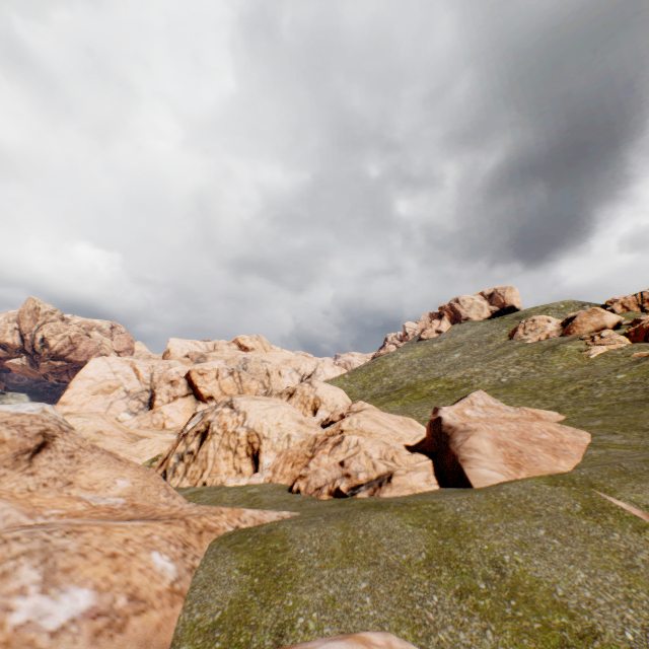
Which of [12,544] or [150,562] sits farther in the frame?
[150,562]

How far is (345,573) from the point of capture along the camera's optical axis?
16.0 ft

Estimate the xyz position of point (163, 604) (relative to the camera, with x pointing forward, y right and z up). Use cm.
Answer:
(448, -222, -387)

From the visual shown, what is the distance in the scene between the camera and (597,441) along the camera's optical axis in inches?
496

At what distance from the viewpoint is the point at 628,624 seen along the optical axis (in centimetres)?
354

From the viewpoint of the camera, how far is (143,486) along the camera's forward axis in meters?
12.1

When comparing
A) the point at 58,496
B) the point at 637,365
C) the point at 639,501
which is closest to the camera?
the point at 639,501

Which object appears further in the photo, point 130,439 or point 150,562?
point 130,439

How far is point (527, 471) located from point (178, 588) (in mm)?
8826

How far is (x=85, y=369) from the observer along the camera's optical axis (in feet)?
249

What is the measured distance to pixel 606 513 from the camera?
549cm

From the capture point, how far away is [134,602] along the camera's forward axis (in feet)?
13.9

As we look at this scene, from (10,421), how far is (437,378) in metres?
56.9

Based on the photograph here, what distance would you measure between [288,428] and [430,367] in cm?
6223

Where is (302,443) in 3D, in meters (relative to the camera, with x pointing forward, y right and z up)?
(18.91, -1.27, -6.94)

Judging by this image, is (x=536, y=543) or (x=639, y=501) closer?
(x=536, y=543)

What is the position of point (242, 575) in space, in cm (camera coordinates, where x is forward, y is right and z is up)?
(516, -130, -399)

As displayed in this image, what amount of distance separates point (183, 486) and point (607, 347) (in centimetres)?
6074

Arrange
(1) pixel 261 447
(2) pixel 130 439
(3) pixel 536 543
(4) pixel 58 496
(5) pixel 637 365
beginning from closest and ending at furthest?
(3) pixel 536 543 → (4) pixel 58 496 → (1) pixel 261 447 → (5) pixel 637 365 → (2) pixel 130 439

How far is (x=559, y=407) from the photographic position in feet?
78.4

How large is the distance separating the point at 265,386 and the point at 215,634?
76698 mm

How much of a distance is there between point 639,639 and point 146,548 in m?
6.59

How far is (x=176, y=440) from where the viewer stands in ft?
84.0
